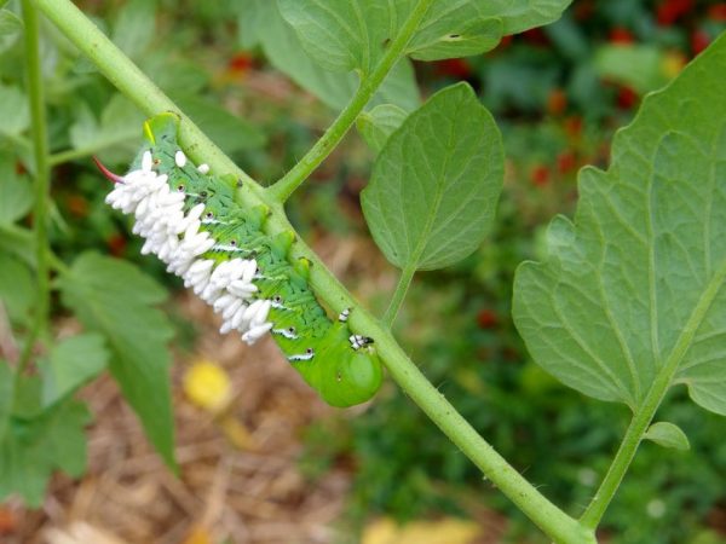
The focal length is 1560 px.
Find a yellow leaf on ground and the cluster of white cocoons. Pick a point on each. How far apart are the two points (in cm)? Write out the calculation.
Yellow leaf on ground: pixel (208, 386), depth: about 68.9 cm
Cluster of white cocoons: pixel (190, 248), depth: about 27.7 cm
Gap across the image: about 6.6 cm
Depth gap = 68.9 - 27.7 = 41.2 cm
Distance = sqrt(gap across the image^2 + depth gap^2) = sqrt(6.6^2 + 41.2^2) = 41.7 cm
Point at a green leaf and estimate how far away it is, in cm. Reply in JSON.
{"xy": [127, 336], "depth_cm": 34.5}
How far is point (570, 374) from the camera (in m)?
0.26
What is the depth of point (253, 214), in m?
0.26
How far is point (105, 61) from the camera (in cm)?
25.5
